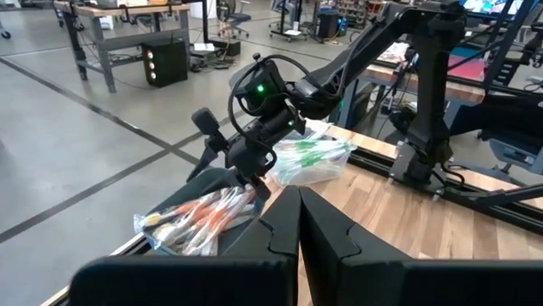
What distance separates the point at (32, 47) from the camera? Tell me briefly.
I'd estimate 14.6ft.
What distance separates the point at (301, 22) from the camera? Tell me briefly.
I'd estimate 21.0ft.
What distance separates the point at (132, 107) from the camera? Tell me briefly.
I'd estimate 10.1ft.
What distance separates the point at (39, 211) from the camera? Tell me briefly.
I'd estimate 5.6ft.
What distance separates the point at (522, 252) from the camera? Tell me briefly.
I'd estimate 1.8ft.
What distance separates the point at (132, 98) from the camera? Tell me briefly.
I'd estimate 10.9ft.
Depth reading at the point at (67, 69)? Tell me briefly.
Its depth is about 12.7ft.
